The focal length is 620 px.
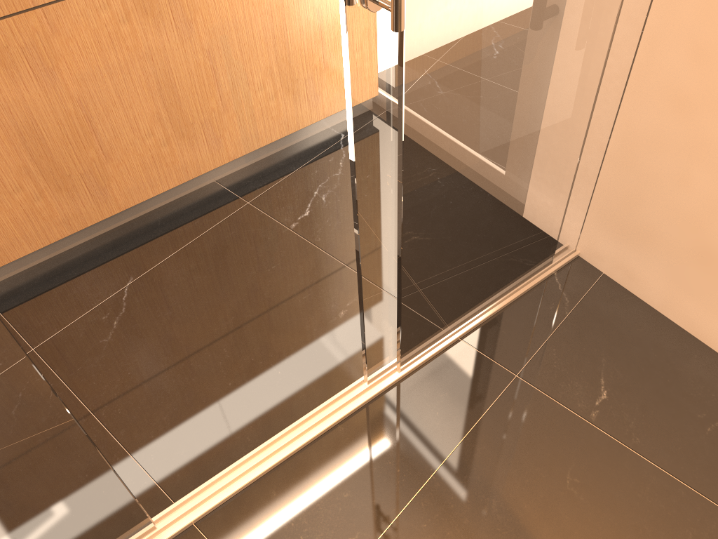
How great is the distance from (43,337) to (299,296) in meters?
0.92

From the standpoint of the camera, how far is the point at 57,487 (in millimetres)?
1368

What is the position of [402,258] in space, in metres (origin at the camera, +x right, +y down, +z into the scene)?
(0.12, -0.03, 1.64)

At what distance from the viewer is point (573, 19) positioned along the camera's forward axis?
1.49 metres

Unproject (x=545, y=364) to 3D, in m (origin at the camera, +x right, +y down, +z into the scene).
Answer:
(0.62, 0.31, 2.05)

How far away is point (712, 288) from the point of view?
1952mm

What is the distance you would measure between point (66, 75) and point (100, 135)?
0.25 meters

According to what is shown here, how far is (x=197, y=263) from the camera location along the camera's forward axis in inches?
95.8

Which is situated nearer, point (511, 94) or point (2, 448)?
point (2, 448)

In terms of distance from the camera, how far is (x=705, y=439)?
185 centimetres

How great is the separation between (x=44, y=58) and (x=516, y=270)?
170 centimetres

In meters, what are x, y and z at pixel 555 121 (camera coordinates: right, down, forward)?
(0.54, -0.41, 1.71)

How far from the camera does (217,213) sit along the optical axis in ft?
8.62

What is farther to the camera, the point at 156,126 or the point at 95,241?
the point at 95,241

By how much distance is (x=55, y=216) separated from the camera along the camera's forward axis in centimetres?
234

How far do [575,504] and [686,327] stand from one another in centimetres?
78

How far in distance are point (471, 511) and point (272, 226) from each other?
1.36 m

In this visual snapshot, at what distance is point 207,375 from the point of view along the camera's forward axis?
2078 mm

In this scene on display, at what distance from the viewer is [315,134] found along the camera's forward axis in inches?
117

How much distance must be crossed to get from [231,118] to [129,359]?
1059mm

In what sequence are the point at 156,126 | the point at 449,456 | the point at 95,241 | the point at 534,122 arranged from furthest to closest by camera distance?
the point at 95,241 → the point at 156,126 → the point at 449,456 → the point at 534,122

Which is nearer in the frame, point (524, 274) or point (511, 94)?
point (511, 94)

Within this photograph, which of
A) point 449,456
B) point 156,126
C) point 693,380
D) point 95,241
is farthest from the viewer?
point 95,241
